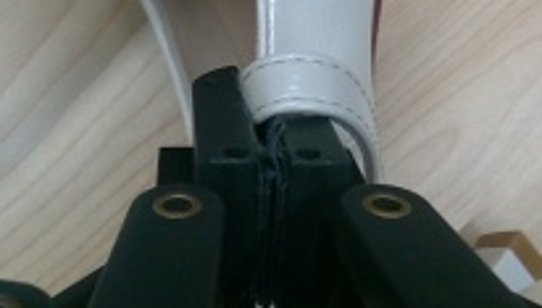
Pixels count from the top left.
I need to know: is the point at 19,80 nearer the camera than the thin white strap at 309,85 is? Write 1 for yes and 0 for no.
0
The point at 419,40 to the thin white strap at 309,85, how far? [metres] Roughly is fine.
approximately 0.10 m
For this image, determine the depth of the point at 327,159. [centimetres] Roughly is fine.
approximately 9 cm
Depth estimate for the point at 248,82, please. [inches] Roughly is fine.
approximately 4 in
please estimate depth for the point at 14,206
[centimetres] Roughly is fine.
approximately 19 cm
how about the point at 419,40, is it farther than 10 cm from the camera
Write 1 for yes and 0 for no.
1
